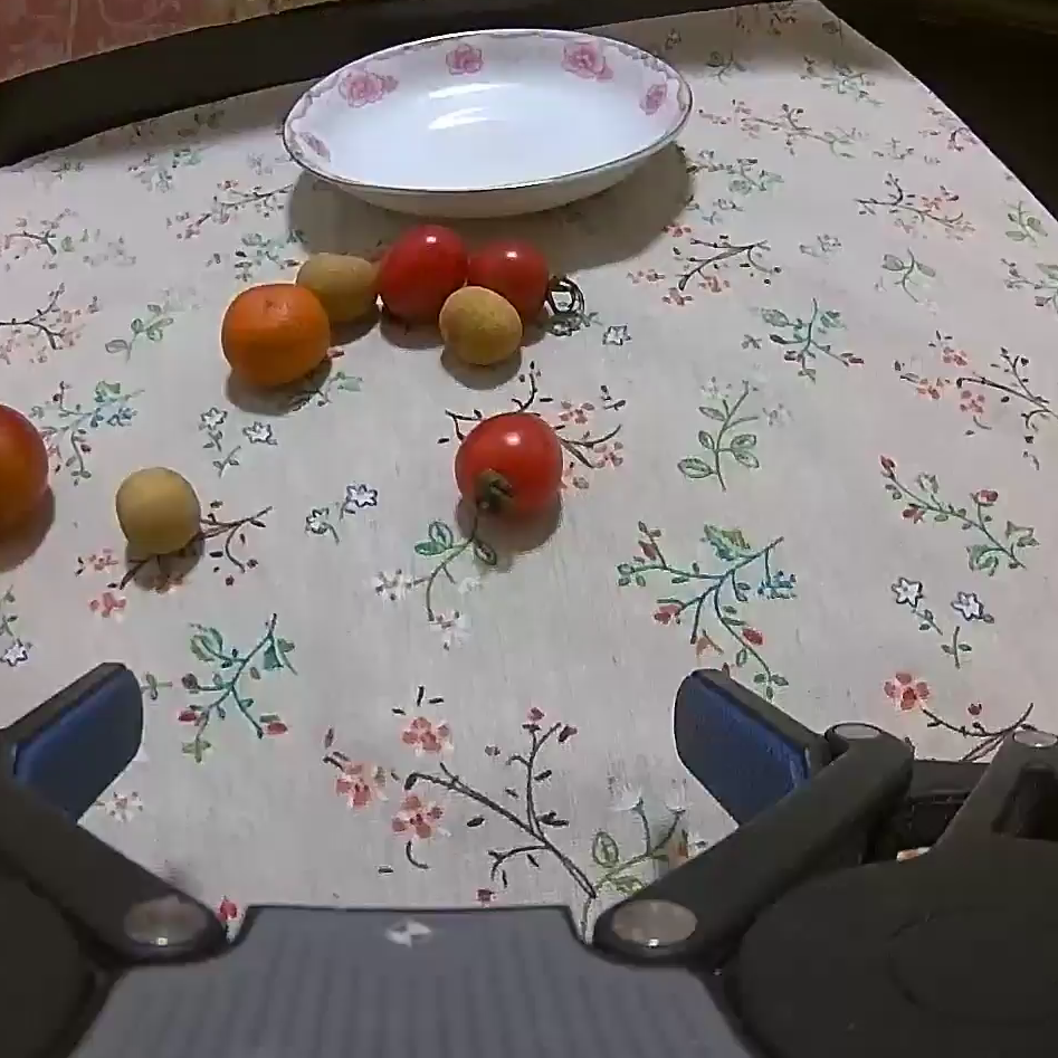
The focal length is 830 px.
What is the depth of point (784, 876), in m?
0.060
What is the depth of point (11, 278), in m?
0.365
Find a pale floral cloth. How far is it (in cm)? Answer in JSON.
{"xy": [887, 465], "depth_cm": 21.9}
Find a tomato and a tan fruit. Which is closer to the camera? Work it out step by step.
Tomato: pixel (508, 465), depth ≈ 21.6 cm
Tan fruit: pixel (484, 329), depth ≈ 26.2 cm
Compare the depths: 21.6 < 26.2
Answer: tomato
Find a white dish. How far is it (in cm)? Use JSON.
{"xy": [489, 122], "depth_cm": 38.2}
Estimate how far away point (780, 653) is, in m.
0.188
